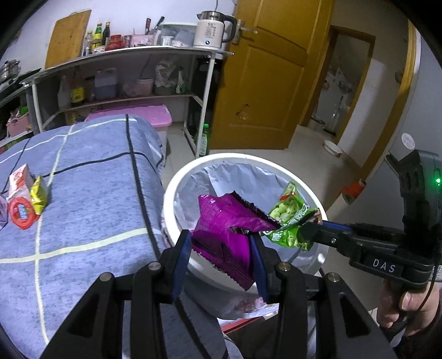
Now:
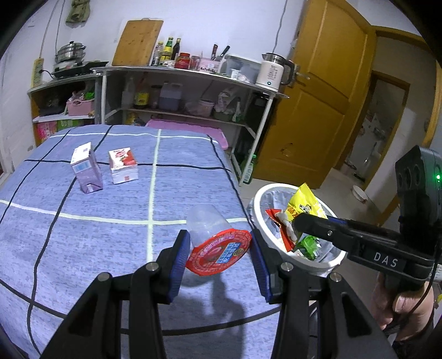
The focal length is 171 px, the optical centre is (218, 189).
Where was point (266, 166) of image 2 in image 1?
[222, 134]
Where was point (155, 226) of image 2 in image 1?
[40, 262]
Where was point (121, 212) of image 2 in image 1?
[18, 248]
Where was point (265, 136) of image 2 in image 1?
[215, 102]
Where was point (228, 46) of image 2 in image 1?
[163, 17]
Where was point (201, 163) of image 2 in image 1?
[103, 154]
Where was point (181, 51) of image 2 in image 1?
[112, 34]
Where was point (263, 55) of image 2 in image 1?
[198, 15]
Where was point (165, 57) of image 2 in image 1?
[96, 45]
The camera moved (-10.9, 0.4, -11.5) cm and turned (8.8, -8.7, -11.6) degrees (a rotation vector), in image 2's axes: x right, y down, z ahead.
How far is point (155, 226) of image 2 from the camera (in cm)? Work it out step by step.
In image 1: (40, 262)
Lens distortion: too large to triangulate
Depth ≈ 22.9 cm
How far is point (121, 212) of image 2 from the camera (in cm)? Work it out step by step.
In image 1: (18, 248)
Lens distortion: too large to triangulate
Depth ≈ 23.0 cm
